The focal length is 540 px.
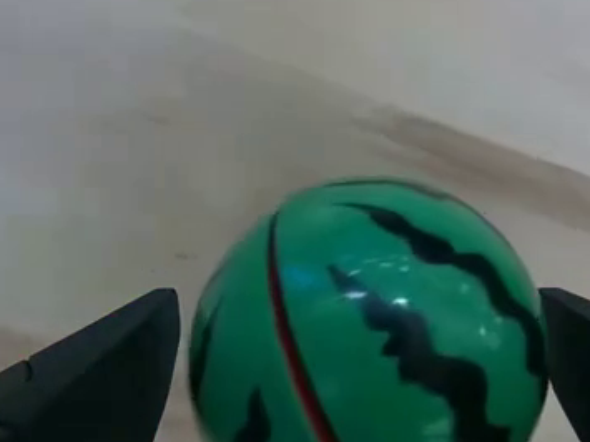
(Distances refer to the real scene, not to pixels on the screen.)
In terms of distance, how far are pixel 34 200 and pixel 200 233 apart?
0.118 ft

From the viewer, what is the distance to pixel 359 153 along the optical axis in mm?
121

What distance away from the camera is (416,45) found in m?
0.116

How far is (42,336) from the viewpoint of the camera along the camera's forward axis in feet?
0.412

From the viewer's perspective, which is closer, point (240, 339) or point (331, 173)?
point (240, 339)

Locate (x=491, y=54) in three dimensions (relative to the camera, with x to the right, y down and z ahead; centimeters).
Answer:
(4.4, -3.7, 11.8)

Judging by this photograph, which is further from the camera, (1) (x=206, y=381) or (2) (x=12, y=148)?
(2) (x=12, y=148)

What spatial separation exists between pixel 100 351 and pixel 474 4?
0.330 feet

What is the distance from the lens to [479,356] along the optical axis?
0.072 m

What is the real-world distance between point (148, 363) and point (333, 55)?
7.2 cm

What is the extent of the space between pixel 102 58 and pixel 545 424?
0.458 ft

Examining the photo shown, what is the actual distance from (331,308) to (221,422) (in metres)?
0.024

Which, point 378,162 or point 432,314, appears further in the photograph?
point 378,162

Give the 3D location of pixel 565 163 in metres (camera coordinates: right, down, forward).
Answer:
(0.064, -0.014, 0.124)

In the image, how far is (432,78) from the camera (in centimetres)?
11.8

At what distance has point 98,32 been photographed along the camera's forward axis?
113mm

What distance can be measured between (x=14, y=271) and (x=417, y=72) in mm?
99

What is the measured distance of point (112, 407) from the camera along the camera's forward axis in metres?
0.079

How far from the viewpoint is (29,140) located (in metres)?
0.116

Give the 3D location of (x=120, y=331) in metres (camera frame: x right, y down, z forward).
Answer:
(-0.027, 0.017, 0.085)

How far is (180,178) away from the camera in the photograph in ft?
0.393
